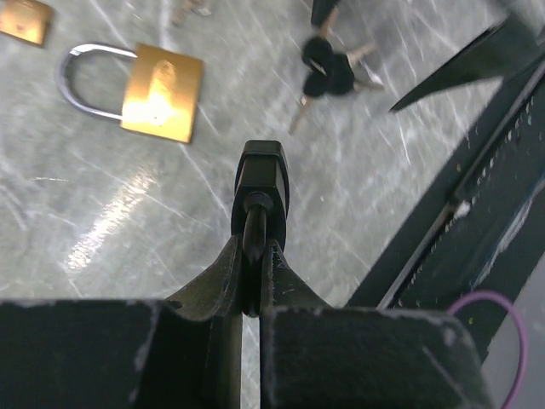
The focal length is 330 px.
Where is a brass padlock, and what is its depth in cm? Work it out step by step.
Position in the image: (162, 94)
Opposite edges: (58, 69), (197, 101)
Apparent span = sqrt((197 - 58)**2 + (101 - 69)**2) = 143 px
True span ~ 10.6 cm
Depth = focal length * true span / apparent span = 330 * 10.6 / 143 = 24.5 cm
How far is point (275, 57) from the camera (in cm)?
28.8
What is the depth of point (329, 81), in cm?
28.1
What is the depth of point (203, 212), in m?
0.277
